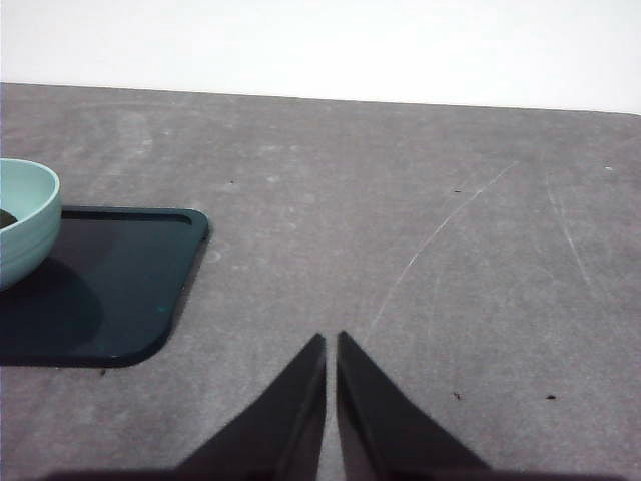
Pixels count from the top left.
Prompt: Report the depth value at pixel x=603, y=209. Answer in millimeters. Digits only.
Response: 436

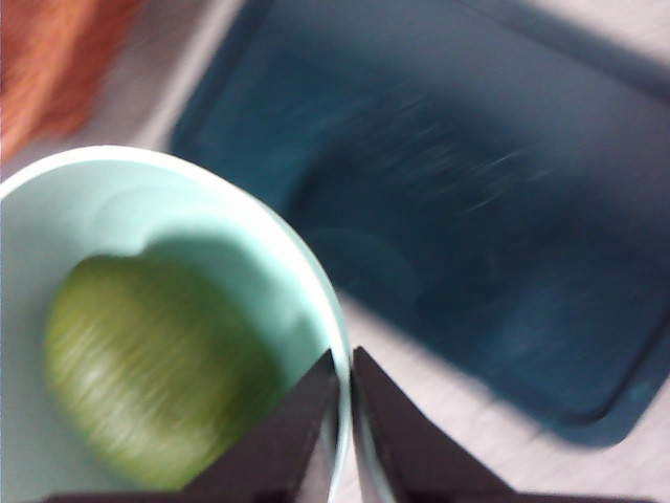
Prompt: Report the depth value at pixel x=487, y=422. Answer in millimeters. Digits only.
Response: 224

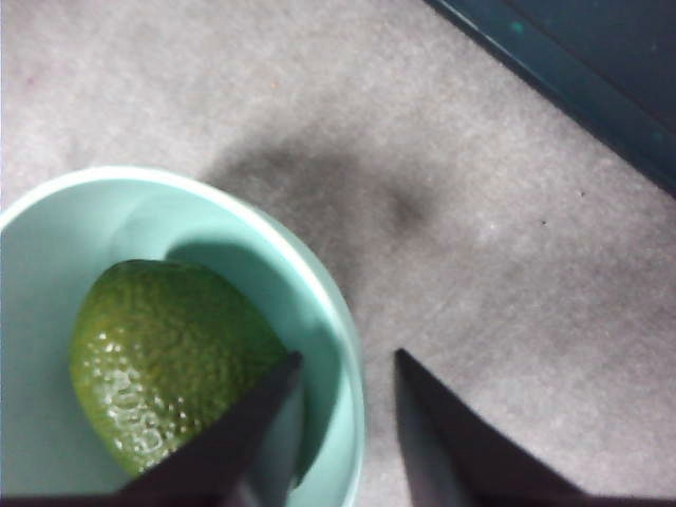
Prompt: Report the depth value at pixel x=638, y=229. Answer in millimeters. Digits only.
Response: 141

